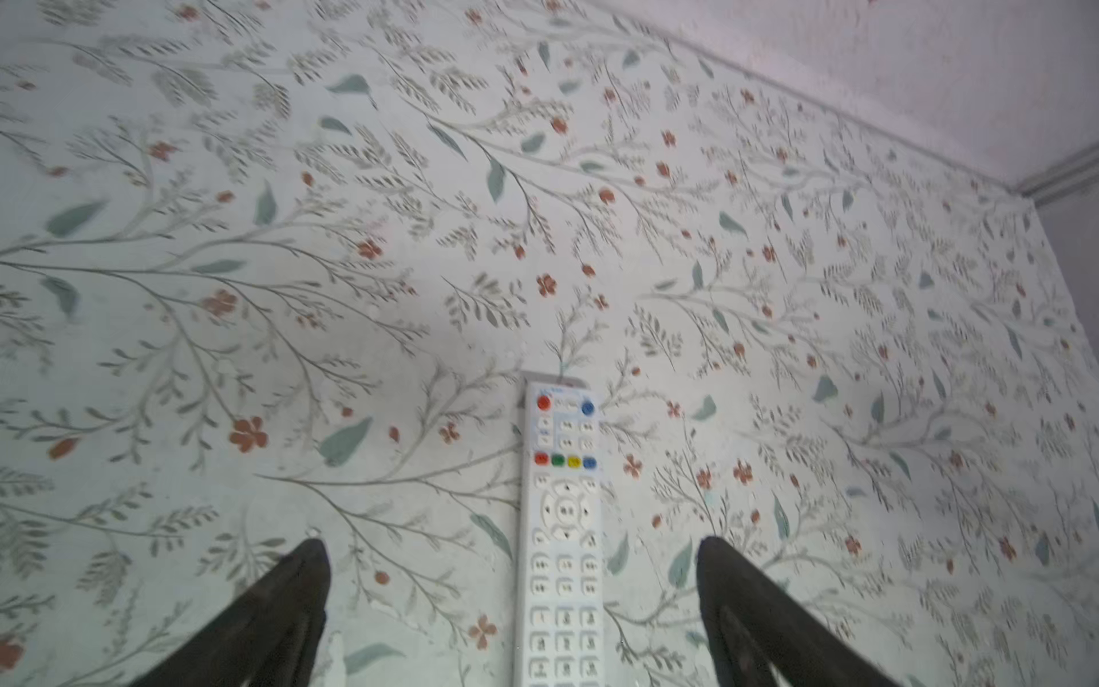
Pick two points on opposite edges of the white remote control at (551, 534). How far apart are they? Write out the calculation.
Actual size: about 4.9 cm
Edges: (519, 534), (601, 534)
Apparent size = 601 - 519 = 82 px
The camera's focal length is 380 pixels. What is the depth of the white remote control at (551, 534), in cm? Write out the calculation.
Distance from the camera = focal length * actual size / apparent size = 380 * 4.9 / 82 = 22.7 cm
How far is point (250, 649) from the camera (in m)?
0.065
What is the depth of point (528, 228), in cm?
30.2
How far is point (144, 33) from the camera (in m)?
0.266
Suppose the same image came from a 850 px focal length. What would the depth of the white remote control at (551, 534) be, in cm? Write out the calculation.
Distance from the camera = focal length * actual size / apparent size = 850 * 4.9 / 82 = 50.8 cm
